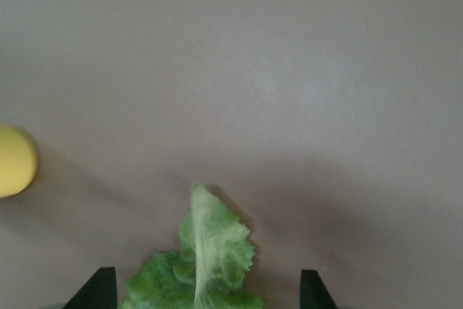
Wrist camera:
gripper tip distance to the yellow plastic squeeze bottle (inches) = 7.7
